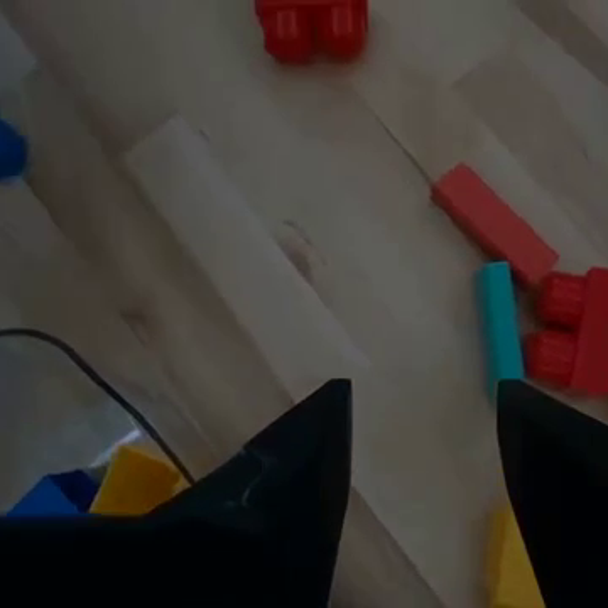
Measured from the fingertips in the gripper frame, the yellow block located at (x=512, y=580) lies 0.052 m to the right, 0.150 m down and 0.095 m forward.
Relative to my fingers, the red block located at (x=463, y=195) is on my right.
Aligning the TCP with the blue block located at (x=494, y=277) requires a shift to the right.
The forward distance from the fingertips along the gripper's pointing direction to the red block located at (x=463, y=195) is 0.208 m.
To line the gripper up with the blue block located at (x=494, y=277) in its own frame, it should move 0.049 m to the right and 0.030 m down.
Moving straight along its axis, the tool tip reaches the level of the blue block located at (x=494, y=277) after 0.175 m.
